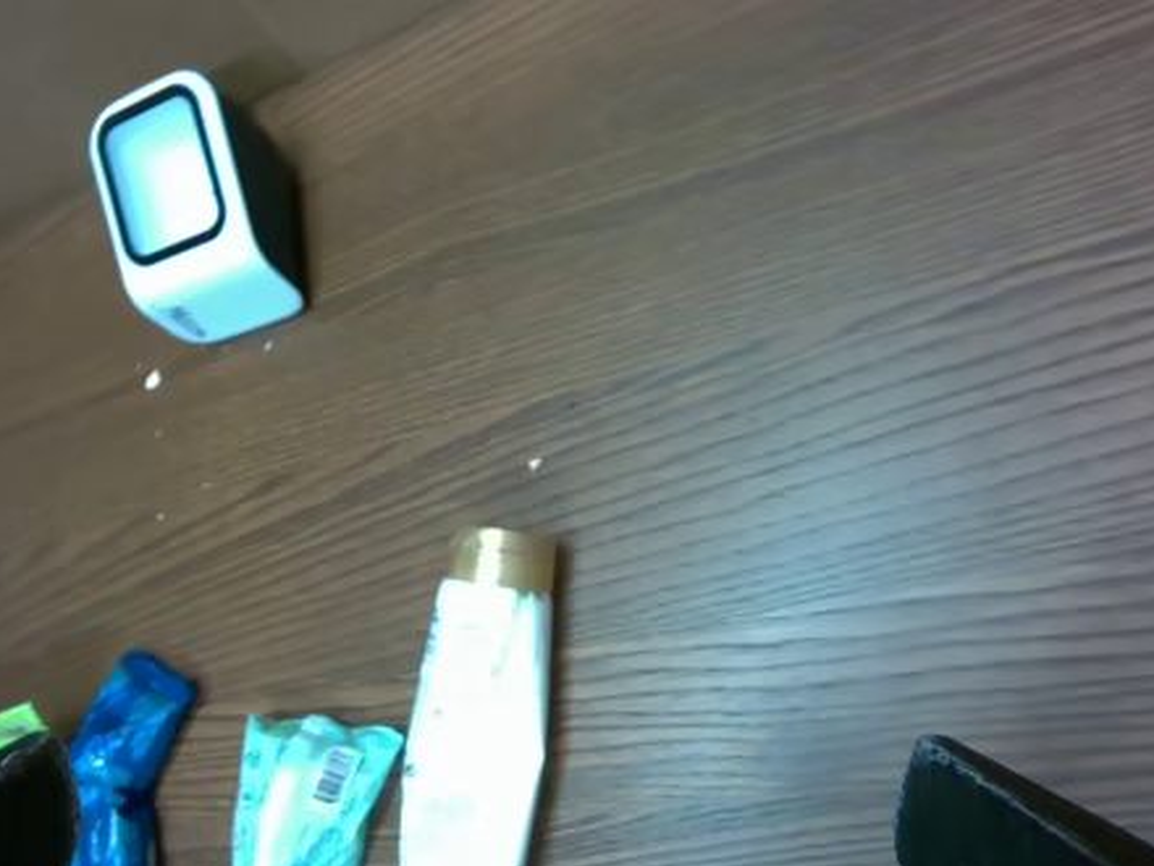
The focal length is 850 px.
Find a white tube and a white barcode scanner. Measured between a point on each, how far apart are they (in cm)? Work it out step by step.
White tube: at (481, 696), depth ≈ 36.1 cm
White barcode scanner: at (190, 169), depth ≈ 45.1 cm
Difference across the image ≈ 29.9 cm
Depth difference = 45.1 - 36.1 = 9.0 cm
Straight-line distance = √(difference across the image² + depth difference²) = √(29.9² + 9.0²) = 31.2 cm
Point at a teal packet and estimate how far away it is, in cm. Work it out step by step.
Position in the image: (318, 762)
Edges: (234, 824), (363, 847)
Size in the image = √((363 - 234)² + (847 - 824)²) = 131 px
Real size ≈ 6.3 cm
Distance from the camera = focal length × real size / size in the image = 850 × 6.3 / 131 = 40.9 cm
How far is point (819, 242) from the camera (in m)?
0.380
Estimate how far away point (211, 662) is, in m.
0.474
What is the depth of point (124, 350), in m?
0.554
